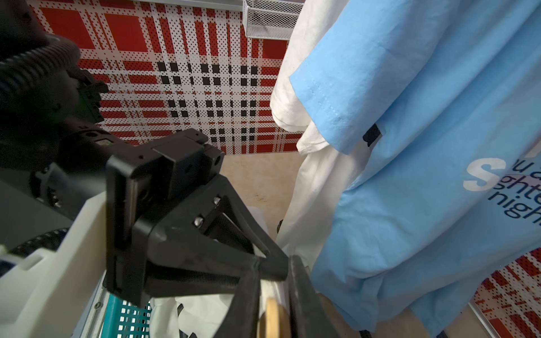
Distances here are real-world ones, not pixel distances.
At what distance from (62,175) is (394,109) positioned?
267 mm

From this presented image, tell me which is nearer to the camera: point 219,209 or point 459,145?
point 219,209

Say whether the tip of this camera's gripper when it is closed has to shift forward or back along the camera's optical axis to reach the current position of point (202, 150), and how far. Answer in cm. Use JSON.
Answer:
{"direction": "forward", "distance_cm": 2.7}

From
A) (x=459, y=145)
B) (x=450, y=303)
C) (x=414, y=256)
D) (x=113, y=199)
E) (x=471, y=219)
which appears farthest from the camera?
(x=450, y=303)

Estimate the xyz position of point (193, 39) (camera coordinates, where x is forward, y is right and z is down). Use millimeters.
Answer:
(487, -202, -304)

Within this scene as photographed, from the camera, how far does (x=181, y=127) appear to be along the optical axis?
645mm

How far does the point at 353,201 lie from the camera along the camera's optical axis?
0.33 metres

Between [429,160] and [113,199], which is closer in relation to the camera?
[113,199]

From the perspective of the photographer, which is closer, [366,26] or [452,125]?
[366,26]

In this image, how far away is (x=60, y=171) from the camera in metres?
0.11

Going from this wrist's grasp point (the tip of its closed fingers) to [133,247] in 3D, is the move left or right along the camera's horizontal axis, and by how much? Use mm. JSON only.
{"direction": "left", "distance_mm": 74}

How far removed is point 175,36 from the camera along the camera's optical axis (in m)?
0.47

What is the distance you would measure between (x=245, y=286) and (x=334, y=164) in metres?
0.27

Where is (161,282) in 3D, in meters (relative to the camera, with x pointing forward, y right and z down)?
(0.110, -0.064, 0.063)

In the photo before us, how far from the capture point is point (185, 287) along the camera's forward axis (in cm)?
11.1

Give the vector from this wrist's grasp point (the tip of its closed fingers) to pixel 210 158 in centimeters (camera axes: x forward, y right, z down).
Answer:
(3.2, -4.2, -5.5)

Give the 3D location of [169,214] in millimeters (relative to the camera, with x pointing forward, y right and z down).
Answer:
(102, -56, 24)

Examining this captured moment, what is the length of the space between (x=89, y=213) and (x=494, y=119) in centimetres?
28.4

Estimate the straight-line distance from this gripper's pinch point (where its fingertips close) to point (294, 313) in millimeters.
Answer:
38

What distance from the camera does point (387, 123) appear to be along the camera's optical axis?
0.665 ft

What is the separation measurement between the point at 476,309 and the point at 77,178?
0.78 meters

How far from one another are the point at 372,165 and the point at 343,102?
0.11 m

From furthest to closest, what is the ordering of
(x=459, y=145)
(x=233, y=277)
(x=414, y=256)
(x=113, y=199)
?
(x=414, y=256) → (x=459, y=145) → (x=233, y=277) → (x=113, y=199)

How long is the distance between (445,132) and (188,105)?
0.62 metres

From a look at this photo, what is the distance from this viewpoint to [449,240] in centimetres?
26.5

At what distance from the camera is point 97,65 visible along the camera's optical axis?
481mm

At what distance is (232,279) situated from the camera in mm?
113
